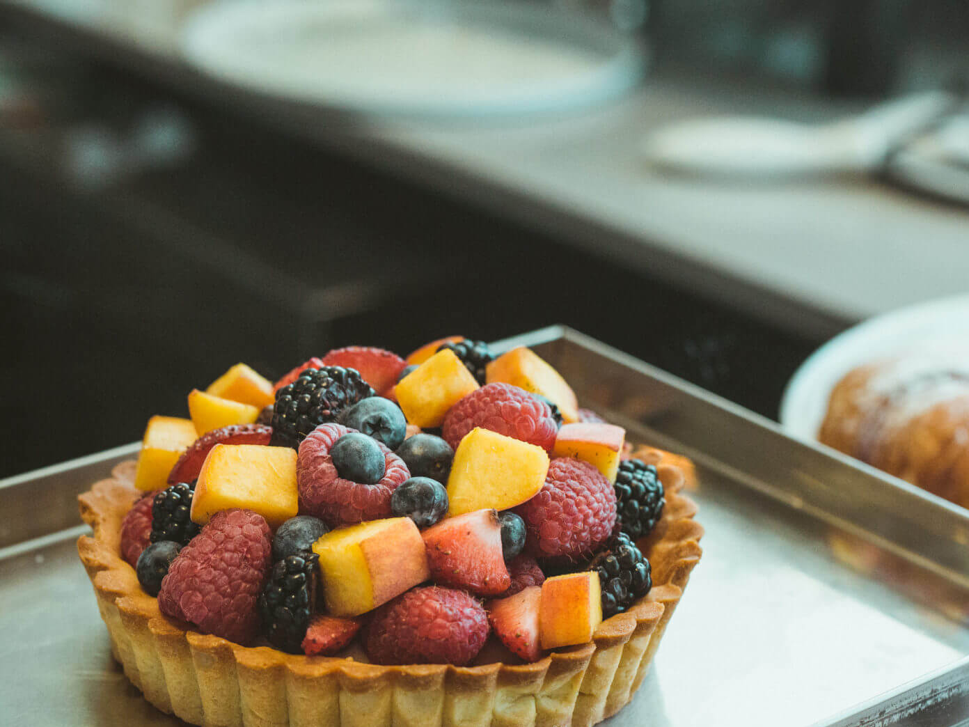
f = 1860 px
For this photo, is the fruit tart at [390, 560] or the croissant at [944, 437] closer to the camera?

The fruit tart.

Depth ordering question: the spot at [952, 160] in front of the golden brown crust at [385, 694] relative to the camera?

Nope.

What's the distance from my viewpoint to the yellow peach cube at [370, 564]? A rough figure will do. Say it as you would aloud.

Forty-seven centimetres.

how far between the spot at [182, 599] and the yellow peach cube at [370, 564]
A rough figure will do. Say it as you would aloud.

Five centimetres.

